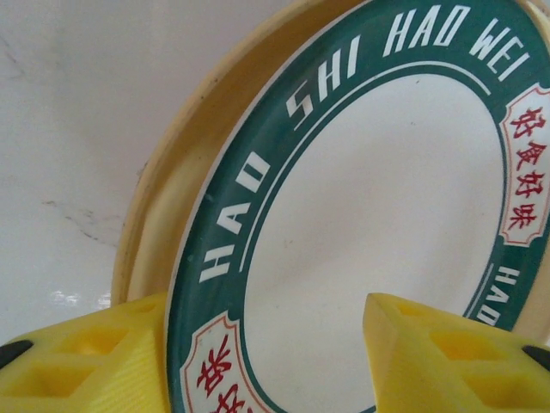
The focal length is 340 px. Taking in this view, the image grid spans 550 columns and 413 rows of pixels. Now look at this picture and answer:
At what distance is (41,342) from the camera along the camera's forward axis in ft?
0.21

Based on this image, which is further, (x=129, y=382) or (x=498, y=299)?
(x=498, y=299)

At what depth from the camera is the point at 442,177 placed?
0.463 ft

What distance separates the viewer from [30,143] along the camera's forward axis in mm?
106

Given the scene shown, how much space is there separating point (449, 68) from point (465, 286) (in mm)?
106

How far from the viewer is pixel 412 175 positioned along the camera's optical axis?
137mm

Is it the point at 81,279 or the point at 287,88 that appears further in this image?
the point at 81,279

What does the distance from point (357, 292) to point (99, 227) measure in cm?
10.6

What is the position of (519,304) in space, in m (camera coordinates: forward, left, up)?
(0.162, -0.119, -0.048)

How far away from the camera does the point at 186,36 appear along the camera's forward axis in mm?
110

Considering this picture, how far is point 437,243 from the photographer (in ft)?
0.50

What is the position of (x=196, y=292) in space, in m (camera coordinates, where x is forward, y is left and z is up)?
(0.071, 0.016, -0.019)

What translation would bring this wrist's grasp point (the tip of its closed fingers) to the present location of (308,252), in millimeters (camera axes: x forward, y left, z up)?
(29, -12, 12)

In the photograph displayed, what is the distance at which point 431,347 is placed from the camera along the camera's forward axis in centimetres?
6.5

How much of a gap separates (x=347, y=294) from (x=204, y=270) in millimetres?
91

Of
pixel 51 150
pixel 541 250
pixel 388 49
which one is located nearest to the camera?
pixel 388 49

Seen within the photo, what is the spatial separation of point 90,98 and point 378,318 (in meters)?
0.11

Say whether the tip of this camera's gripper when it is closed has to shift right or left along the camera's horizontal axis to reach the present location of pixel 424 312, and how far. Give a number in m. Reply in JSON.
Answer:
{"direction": "right", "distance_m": 0.034}

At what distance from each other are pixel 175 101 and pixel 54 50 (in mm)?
38

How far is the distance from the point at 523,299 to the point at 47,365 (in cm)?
19.2

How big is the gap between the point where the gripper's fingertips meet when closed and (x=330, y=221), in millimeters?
44

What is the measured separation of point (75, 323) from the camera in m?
0.07

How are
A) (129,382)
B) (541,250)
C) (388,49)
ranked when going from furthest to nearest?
1. (541,250)
2. (388,49)
3. (129,382)

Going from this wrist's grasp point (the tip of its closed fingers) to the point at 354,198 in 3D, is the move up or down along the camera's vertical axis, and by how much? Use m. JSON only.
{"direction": "up", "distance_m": 0.032}

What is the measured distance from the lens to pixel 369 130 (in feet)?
0.39

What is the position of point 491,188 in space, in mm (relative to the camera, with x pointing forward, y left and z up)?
(147, -96, 7)
